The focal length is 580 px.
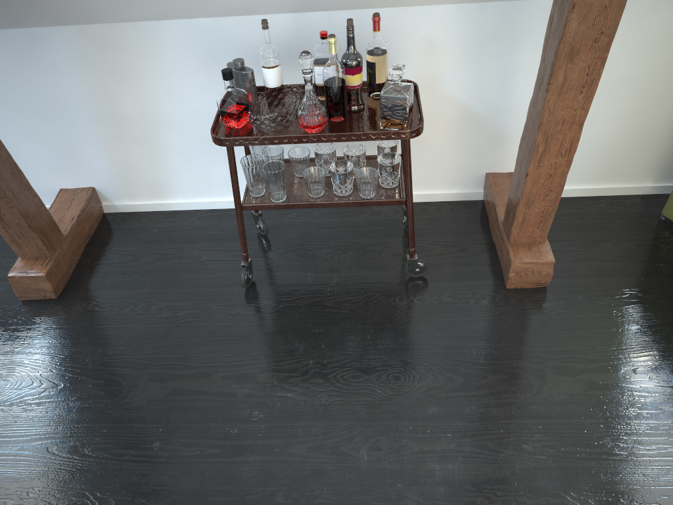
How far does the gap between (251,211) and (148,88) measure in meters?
0.70

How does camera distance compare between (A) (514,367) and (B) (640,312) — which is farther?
(B) (640,312)

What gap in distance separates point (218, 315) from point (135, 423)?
541mm

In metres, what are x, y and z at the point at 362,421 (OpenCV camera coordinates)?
(0.09, 0.58, 2.01)

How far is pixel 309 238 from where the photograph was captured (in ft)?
9.00

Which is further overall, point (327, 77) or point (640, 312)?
point (640, 312)

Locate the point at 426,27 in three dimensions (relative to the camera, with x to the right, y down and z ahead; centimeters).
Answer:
(36, -90, 233)

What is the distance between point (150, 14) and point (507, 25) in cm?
141

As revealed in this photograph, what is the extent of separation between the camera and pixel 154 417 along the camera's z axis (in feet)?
6.80

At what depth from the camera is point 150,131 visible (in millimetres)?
2681

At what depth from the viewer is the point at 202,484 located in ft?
6.14

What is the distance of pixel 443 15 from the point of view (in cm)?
229

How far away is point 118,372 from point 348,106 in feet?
4.37

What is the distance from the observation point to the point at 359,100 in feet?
7.05

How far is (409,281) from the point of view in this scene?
2.49 metres

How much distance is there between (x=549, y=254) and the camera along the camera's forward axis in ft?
7.68

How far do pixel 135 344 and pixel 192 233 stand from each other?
2.25 ft

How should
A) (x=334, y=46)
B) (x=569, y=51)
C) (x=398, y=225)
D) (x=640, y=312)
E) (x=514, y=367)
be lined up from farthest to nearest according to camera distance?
(x=398, y=225), (x=640, y=312), (x=514, y=367), (x=334, y=46), (x=569, y=51)

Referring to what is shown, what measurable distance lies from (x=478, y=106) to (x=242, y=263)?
1.23m

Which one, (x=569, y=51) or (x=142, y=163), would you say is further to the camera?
(x=142, y=163)

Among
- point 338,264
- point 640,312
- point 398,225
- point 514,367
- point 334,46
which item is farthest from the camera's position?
point 398,225

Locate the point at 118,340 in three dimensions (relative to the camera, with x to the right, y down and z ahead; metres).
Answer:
(-0.88, 0.36, 2.35)

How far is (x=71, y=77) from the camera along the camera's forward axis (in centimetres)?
251
